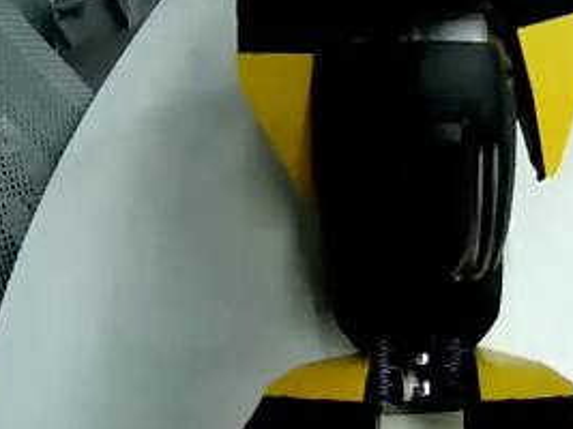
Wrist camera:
### If you stretched a string from the case at column 413, row 153 straight to the point at column 477, row 153, how long would it be? Use a full sentence.
A string stretched from the case at column 413, row 153 to the point at column 477, row 153 would measure 0.5 inches.

### If you stretched a string from the point at column 215, row 146 straight to the point at column 41, row 346, how long would it be? Use a full sentence.
A string stretched from the point at column 215, row 146 to the point at column 41, row 346 would measure 4.5 inches.

### If you stretched a string from the point at column 138, row 108 straight to the point at column 312, row 247, how long would it be? Use a full sentence.
A string stretched from the point at column 138, row 108 to the point at column 312, row 247 would measure 5.1 inches.

### If you stretched a string from the point at column 204, row 112 straight to the point at column 544, row 153, how long would it be? Use a full sentence.
A string stretched from the point at column 204, row 112 to the point at column 544, row 153 would measure 6.1 inches.

### quick q: the case at column 413, row 153 farther from cam than the point at column 41, row 346? Write 1 for yes and 0 for no.
0

